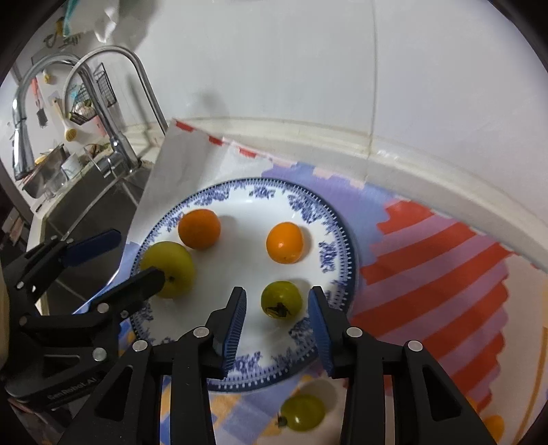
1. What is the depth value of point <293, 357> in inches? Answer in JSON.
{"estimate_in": 4.9}
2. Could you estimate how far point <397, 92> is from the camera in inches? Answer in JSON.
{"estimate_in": 5.3}
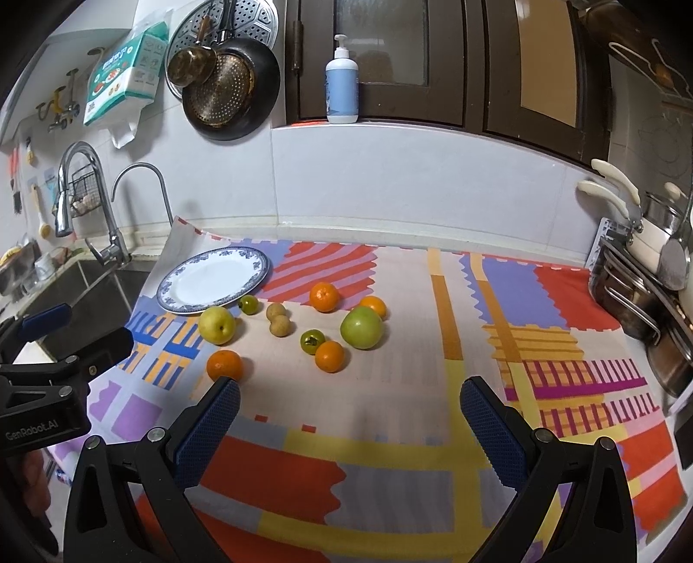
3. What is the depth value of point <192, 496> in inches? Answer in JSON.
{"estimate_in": 6.2}
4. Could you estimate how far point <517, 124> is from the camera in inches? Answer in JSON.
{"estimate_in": 15.1}
